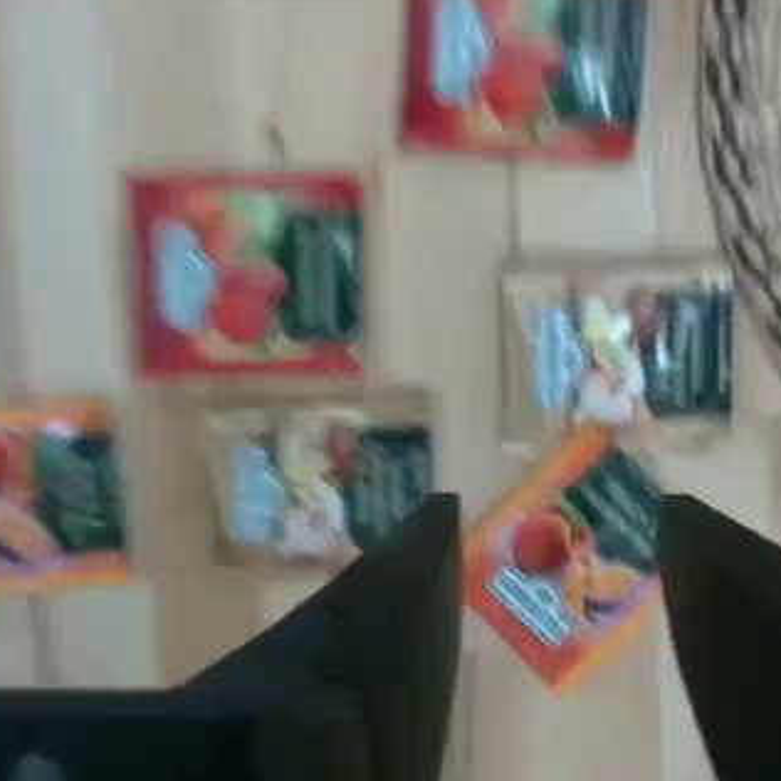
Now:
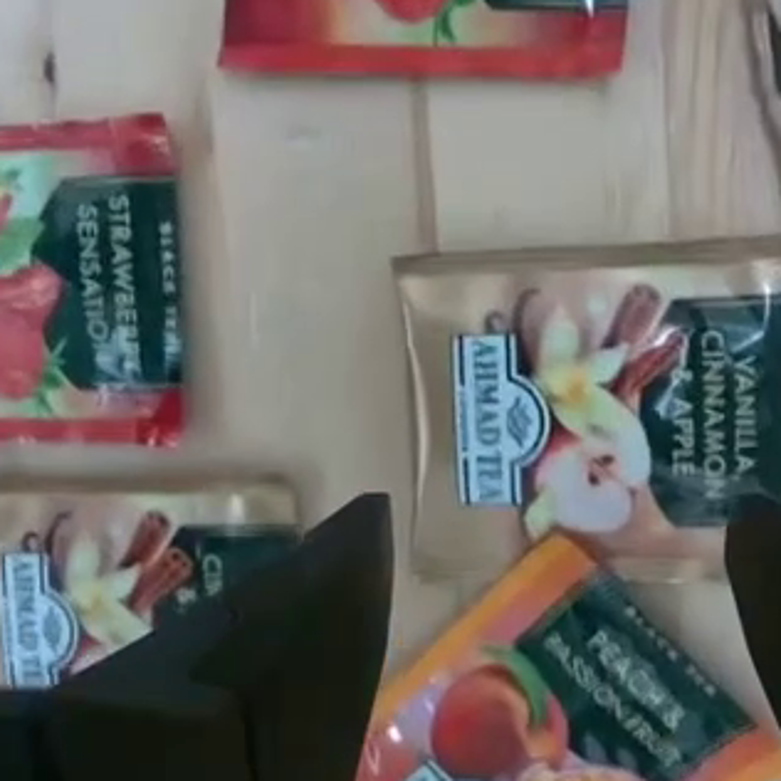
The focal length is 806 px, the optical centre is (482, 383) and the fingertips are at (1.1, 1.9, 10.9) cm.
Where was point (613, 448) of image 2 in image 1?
[623, 375]
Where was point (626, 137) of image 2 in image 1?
[632, 196]
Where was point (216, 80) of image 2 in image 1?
[387, 151]
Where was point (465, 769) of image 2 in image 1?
[532, 568]
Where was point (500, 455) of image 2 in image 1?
[559, 380]
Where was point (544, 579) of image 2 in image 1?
[582, 453]
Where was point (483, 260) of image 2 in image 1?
[550, 267]
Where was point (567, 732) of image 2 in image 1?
[594, 541]
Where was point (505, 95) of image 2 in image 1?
[565, 173]
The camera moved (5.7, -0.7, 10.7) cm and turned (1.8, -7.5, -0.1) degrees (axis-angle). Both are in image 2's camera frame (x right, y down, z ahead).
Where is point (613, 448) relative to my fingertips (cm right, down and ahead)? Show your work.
Match in image 1: (623, 375)
Lens distortion: small
Without the rotation = (623, 375) rotated by (-1.8, 7.5, 0.1) degrees = (735, 401)
Disparity in x = 735 - 613 = 122 px
Pixels from centre = 735 - 482 = 253 px
Depth = (focal length * move right - pixels from centre * move ahead) / disparity = (806 * 5.7 - 253 * 10.7) / 122 = (4594.2 - 2707.1) / 122 = 1887.1 / 122 = 15.5 cm
Right of the camera = (x - centre x) * depth / focal length = (613 - 482) * 15.5 / 806 = 2.5 cm
Down from the camera = (y - centre y) * depth / focal length = (448 - 383) * 15.5 / 806 = 1.2 cm
Offset = (right, down, depth) - fingertips = (2.5, 1.2, 15.5) - (1.1, 1.9, 10.9) = (1.4, -0.7, 4.6) cm
Would the fingertips close on that exact spot? no
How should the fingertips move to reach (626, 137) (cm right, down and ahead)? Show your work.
Match in image 1: (632, 196)
Lens distortion: small
Without the rotation = (632, 196) rotated by (-1.8, 7.5, 0.1) degrees = (743, 217)
Disparity in x = 743 - 626 = 117 px
Pixels from centre = 743 - 482 = 261 px
Depth = (focal length * move right - pixels from centre * move ahead) / disparity = (806 * 5.7 - 261 * 10.7) / 117 = (4594.2 - 2792.7) / 117 = 1801.5 / 117 = 15.4 cm
Right of the camera = (x - centre x) * depth / focal length = (626 - 482) * 15.4 / 806 = 2.8 cm
Down from the camera = (y - centre y) * depth / focal length = (137 - 383) * 15.4 / 806 = -4.7 cm
Offset = (right, down, depth) - fingertips = (2.8, -4.7, 15.4) - (1.1, 1.9, 10.9) = (1.7, -6.6, 4.5) cm
Would the fingertips close on that exact spot? no
